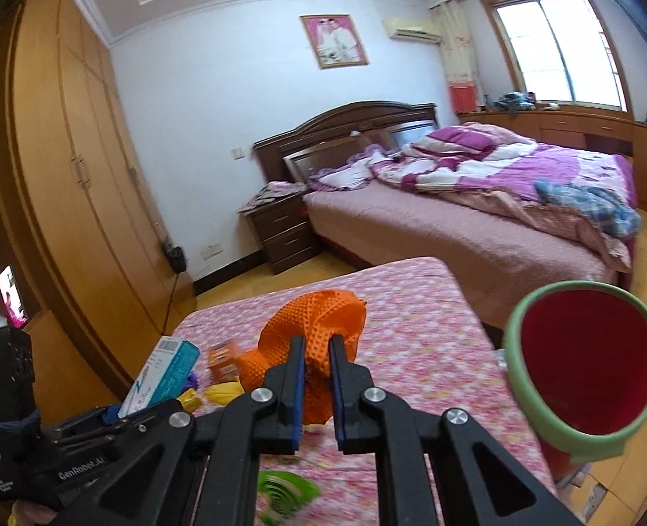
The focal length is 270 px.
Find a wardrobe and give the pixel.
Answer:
[73, 181]

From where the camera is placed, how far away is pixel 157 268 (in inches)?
51.24

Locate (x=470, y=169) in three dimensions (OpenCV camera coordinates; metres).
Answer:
(0.787, -0.507, 1.232)

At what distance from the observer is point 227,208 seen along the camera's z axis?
208.5cm

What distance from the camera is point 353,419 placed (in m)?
0.07

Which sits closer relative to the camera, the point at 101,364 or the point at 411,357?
the point at 411,357

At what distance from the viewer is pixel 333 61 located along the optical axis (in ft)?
6.76

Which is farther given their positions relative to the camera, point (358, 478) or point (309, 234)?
point (309, 234)

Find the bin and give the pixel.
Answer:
[582,361]

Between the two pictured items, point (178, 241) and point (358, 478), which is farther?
point (178, 241)

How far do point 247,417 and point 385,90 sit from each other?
3.03 metres

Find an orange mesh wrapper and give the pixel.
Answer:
(314, 326)

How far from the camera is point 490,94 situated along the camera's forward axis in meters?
2.46

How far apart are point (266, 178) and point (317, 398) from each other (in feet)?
7.30

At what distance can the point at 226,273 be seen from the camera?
7.242 ft

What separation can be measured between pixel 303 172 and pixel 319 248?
65.1 centimetres

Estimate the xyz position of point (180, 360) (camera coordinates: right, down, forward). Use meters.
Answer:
(-0.107, 0.073, 0.173)

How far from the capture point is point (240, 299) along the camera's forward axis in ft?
6.10

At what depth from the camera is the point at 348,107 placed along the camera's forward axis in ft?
7.26

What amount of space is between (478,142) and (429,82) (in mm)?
1856
